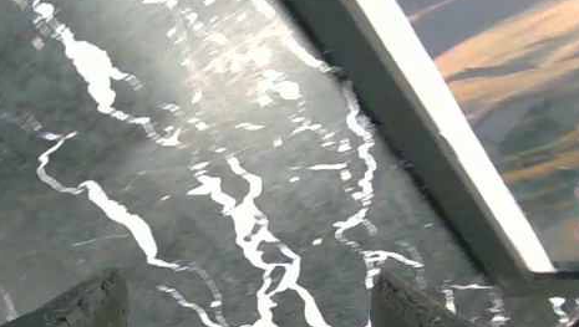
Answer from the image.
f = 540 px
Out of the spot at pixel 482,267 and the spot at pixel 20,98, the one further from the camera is the spot at pixel 482,267.
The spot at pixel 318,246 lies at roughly 28.2cm from the camera.
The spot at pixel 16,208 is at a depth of 21.2cm.
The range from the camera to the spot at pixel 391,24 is 23.8cm.
